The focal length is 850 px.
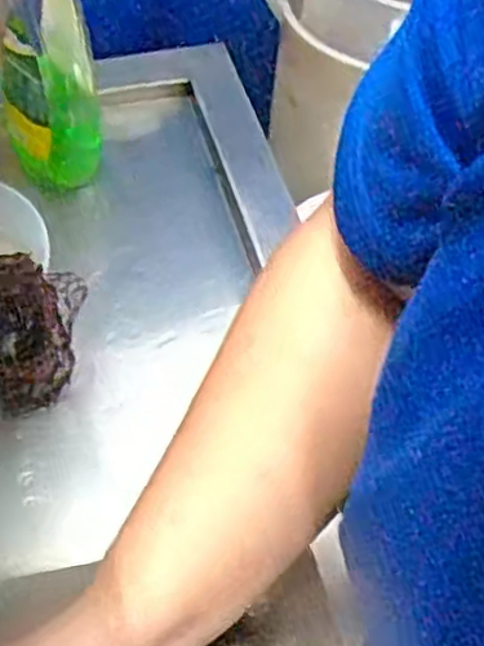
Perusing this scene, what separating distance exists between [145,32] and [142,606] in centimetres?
60.7

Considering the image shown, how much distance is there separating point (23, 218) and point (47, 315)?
12.0cm

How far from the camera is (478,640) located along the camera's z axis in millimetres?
277

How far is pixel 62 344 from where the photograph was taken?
575 mm

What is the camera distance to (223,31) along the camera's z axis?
822 millimetres

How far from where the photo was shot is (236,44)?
845mm

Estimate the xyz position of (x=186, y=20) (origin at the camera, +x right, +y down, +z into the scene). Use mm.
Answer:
(-54, -278, 814)

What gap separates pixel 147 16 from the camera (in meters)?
0.794

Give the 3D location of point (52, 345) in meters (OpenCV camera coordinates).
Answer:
(-0.130, 0.016, 0.571)

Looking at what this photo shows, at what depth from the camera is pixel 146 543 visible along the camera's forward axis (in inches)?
14.48

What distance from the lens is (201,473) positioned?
1.250 feet

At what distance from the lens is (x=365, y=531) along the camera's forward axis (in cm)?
29.7

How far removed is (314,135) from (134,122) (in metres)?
0.207

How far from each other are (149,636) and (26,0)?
0.532 meters

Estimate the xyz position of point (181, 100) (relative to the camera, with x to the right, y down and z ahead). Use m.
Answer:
(-0.059, -0.204, 0.806)

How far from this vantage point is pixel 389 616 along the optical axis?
289mm
